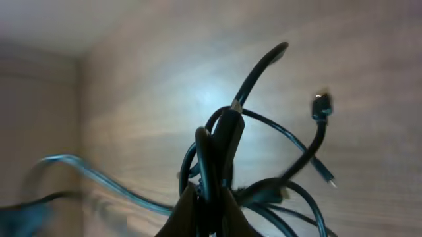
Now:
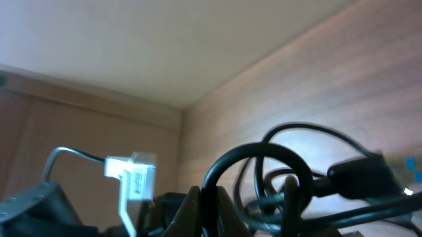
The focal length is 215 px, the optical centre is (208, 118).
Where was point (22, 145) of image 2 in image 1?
out of view
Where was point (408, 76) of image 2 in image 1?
[283, 17]
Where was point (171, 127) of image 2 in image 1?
[64, 81]
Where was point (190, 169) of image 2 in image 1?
[93, 127]
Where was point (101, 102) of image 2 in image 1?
out of view
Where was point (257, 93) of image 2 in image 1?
[154, 36]
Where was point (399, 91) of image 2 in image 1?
[276, 32]
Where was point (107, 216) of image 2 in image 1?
out of view
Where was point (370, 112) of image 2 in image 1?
[253, 55]
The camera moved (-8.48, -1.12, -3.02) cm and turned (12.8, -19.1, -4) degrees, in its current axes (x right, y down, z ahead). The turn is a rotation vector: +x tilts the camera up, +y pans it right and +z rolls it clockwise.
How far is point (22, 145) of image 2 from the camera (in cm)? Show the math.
In image 1: out of view, so can't triangulate
Estimated depth ≈ 72.8 cm
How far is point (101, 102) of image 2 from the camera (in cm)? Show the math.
In image 1: out of view, so can't triangulate
Estimated depth ≈ 89.9 cm
